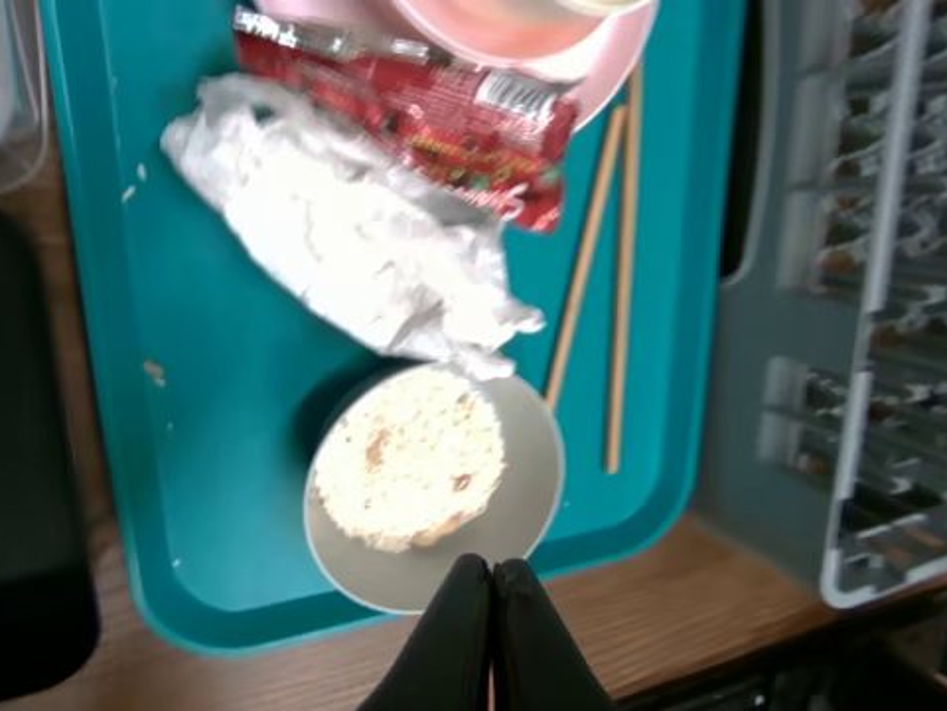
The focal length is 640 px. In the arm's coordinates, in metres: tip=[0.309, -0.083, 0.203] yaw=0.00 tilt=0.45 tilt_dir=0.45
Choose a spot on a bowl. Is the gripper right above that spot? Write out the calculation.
Bowl: at (393, 581)
Where the gripper would land: (300, 316)
Gap right in the picture ~ 0.030 m
Gap up in the picture ~ -0.123 m
Picture right, in the arm's axes = (cos(yaw), sin(yaw)) = (cos(0.00), sin(0.00)) = (1.000, 0.000)
Picture up, in the arm's axes = (-sin(yaw), cos(yaw)) = (0.000, 1.000)
Move = gap right * picture right + gap up * picture up = 0.030 * (1.000, 0.000) + (-0.123) * (0.000, 1.000) = (0.030, -0.123) m
Goal = tip + move = (0.309, -0.083) + (0.030, -0.123) = (0.339, -0.206) m
Length of the move = sqrt(0.030**2 + (-0.123)**2) = 0.127 m
Lined up (within 0.02 m)? 0.127 >= 0.02, so no
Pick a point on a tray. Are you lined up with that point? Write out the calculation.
Tray: at (225, 368)
Where the gripper would land: (300, 316)
Gap right in the picture ~ -0.033 m
Gap up in the picture ~ -0.020 m
Picture right, in the arm's axes = (cos(yaw), sin(yaw)) = (cos(0.00), sin(0.00)) = (1.000, 0.000)
Picture up, in the arm's axes = (-sin(yaw), cos(yaw)) = (0.000, 1.000)
Move = gap right * picture right + gap up * picture up = -0.033 * (1.000, 0.000) + (-0.020) * (0.000, 1.000) = (-0.033, -0.020) m
Goal = tip + move = (0.309, -0.083) + (-0.033, -0.020) = (0.276, -0.103) m
Length of the move = sqrt((-0.033)**2 + (-0.020)**2) = 0.039 m
Lined up (within 0.02 m)? 0.039 >= 0.02, so no
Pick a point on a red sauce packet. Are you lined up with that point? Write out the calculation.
Red sauce packet: at (476, 125)
Where the gripper would land: (300, 316)
Gap right in the picture ~ 0.067 m
Gap up in the picture ~ 0.080 m
Picture right, in the arm's axes = (cos(yaw), sin(yaw)) = (cos(0.00), sin(0.00)) = (1.000, 0.000)
Picture up, in the arm's axes = (-sin(yaw), cos(yaw)) = (0.000, 1.000)
Move = gap right * picture right + gap up * picture up = 0.067 * (1.000, 0.000) + 0.080 * (0.000, 1.000) = (0.067, 0.080) m
Goal = tip + move = (0.309, -0.083) + (0.067, 0.080) = (0.376, -0.003) m
Length of the move = sqrt(0.067**2 + 0.080**2) = 0.104 m
Lined up (within 0.02 m)? 0.104 >= 0.02, so no
